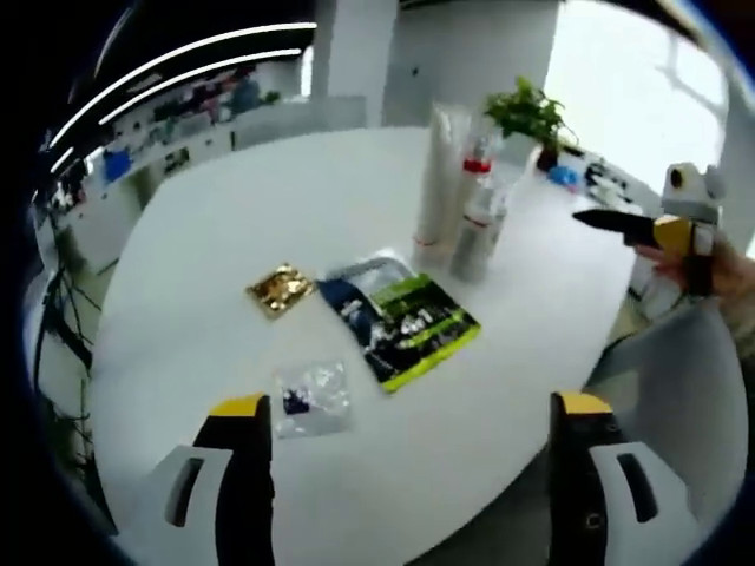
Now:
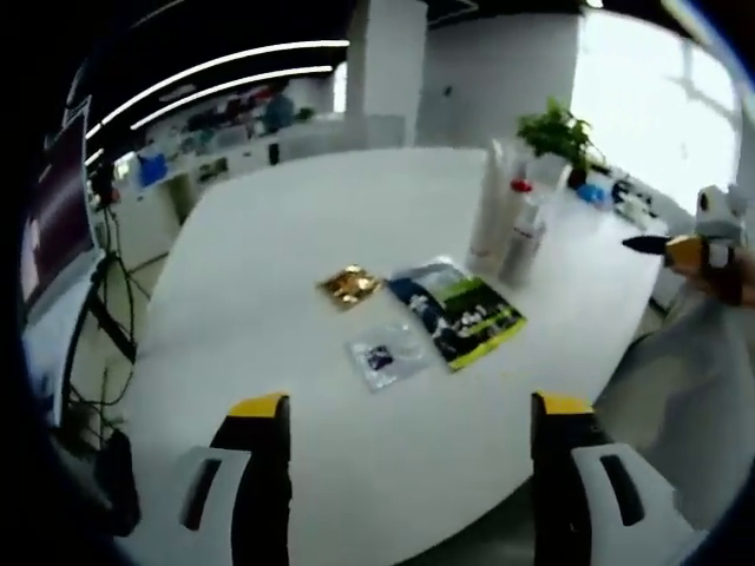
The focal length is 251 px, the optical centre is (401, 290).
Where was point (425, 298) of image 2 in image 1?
[359, 303]
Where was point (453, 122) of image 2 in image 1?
[421, 102]
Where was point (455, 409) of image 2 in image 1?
[389, 438]
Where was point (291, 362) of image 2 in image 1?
[218, 382]
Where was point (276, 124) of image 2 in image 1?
[241, 109]
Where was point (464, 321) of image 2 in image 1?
[403, 330]
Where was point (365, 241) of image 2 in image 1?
[302, 235]
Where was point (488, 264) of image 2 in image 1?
[438, 256]
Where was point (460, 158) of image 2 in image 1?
[422, 138]
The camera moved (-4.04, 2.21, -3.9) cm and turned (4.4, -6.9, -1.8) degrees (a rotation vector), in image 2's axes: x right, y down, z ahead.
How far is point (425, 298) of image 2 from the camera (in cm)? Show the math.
Same point in image 1: (359, 303)
Lens distortion: small
Corrected for the turn = (359, 303) rotated by (-4.4, 6.9, 1.8) degrees = (389, 321)
Disparity in x = 389 - 425 = -36 px
Pixels from centre = 389 - 401 = -12 px
Depth = (focal length · move right - pixels from centre · move ahead) / disparity = (251 · (-4.04) - (-12) · (-3.9)) / (-36) = (-1014.04 - 46.8) / (-36) = -1060.84 / (-36) = 29.5 cm
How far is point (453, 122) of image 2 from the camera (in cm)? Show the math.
Same point in image 1: (421, 102)
Lens distortion: too large to triangulate
Depth ≈ 254.5 cm
